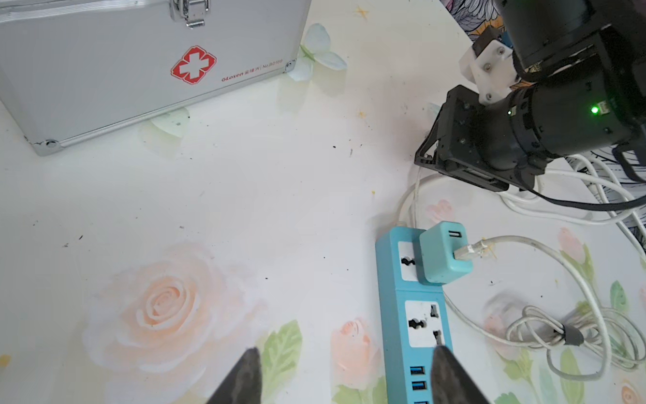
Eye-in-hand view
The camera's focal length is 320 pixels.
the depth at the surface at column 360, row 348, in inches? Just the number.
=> 11.2
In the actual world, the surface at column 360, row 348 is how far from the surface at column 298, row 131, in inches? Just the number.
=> 8.4
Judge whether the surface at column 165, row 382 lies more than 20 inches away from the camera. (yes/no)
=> no
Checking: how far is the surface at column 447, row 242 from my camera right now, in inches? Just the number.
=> 10.2
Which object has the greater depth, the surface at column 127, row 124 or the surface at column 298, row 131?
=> surface at column 298, row 131
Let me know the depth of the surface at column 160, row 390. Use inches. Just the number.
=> 9.3
